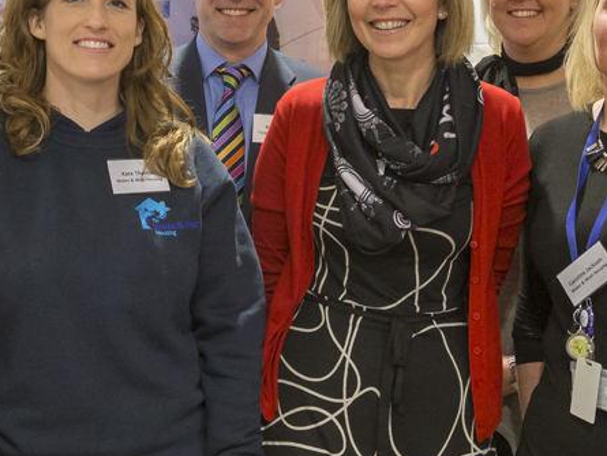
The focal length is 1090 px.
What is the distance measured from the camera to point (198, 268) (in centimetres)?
176

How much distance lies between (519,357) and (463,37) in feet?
1.95

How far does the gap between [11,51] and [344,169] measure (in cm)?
58

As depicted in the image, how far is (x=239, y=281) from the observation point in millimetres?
1792

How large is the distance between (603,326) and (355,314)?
15.9 inches

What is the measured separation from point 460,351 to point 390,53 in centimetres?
52

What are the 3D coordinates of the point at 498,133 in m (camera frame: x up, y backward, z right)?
(0.16, -1.90, 0.33)

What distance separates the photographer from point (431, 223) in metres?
1.84

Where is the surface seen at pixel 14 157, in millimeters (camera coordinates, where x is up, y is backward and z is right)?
(109, -1688, -452)

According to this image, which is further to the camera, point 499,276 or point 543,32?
point 543,32

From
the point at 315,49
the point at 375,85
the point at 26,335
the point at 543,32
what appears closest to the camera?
the point at 26,335

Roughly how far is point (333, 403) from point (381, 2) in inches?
26.9

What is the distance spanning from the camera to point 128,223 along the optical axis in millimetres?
1697

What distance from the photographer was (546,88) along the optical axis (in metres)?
2.43

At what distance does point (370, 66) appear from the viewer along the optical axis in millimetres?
1972

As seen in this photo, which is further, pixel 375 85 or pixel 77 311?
pixel 375 85

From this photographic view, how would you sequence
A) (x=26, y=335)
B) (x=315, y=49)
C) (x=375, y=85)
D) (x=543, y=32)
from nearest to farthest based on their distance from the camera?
(x=26, y=335) → (x=375, y=85) → (x=543, y=32) → (x=315, y=49)

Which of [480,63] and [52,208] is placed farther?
[480,63]

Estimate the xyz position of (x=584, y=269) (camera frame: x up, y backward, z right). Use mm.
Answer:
(-68, -1797, 455)

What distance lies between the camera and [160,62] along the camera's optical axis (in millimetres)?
1829

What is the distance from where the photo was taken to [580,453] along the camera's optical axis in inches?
70.8

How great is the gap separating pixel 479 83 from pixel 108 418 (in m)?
0.87

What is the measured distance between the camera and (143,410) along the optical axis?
1674mm
